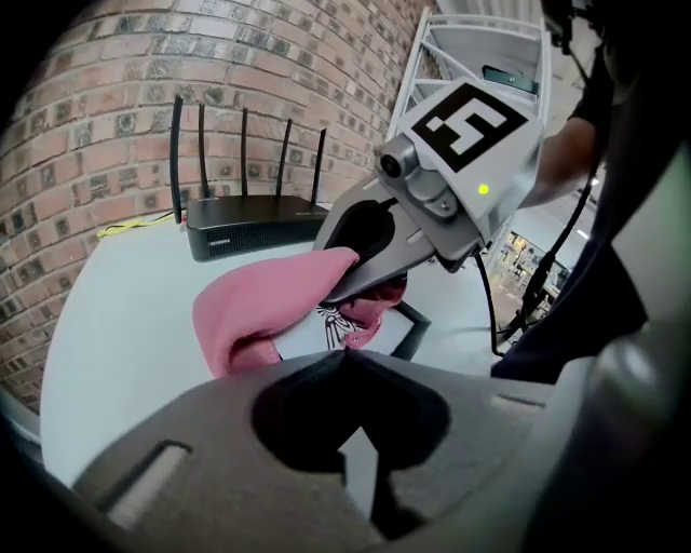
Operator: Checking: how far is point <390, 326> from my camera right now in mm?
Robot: About 152 millimeters
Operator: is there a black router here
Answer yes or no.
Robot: Yes
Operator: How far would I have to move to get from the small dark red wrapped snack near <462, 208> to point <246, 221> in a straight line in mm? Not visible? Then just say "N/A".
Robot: N/A
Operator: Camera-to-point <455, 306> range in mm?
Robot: About 223 millimeters
